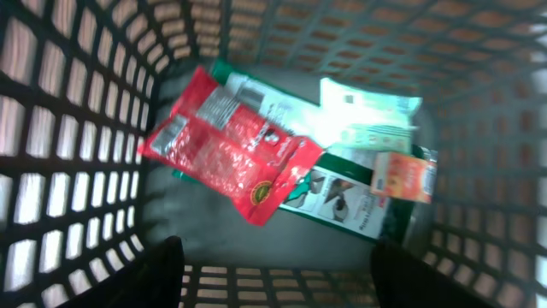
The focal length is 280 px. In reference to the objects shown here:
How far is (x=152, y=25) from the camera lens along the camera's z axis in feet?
0.77

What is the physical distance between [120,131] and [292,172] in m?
0.17

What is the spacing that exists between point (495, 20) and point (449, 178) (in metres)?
0.19

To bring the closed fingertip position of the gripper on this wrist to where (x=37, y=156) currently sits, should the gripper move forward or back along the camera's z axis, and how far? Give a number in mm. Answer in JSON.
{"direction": "forward", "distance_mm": 56}

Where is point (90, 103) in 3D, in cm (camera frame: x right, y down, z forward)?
(-12.9, -3.5, 19.1)

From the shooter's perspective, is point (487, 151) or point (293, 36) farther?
point (487, 151)

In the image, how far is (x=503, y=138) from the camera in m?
0.28

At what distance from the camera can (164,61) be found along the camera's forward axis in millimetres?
290

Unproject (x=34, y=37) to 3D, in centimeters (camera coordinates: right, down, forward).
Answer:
(-12.5, -6.0, 14.2)

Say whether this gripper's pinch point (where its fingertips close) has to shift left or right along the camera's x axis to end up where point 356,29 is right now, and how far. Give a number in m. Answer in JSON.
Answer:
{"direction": "right", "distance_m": 0.070}

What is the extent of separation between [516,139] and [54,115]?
377 mm

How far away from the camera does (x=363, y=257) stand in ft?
1.12

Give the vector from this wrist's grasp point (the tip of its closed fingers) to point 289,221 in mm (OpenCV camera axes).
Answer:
(17, 46, 235)

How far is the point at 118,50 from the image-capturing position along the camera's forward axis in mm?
216

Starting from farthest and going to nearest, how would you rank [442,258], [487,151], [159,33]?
[442,258] > [487,151] > [159,33]

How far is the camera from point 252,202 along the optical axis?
0.30 m

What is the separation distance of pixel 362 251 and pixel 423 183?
110 mm

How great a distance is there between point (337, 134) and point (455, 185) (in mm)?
156

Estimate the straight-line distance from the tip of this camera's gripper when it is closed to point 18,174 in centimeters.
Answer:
14.1

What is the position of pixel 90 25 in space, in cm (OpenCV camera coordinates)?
(-12.1, -8.4, 18.0)

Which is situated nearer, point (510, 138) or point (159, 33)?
point (159, 33)

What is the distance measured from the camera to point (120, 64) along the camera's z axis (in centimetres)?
22.4

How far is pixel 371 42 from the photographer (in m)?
0.25

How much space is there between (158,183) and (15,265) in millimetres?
161

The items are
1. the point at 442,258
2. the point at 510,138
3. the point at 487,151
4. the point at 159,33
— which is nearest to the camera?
the point at 159,33

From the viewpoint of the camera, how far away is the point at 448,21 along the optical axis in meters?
0.21

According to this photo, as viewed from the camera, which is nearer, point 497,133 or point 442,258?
point 497,133
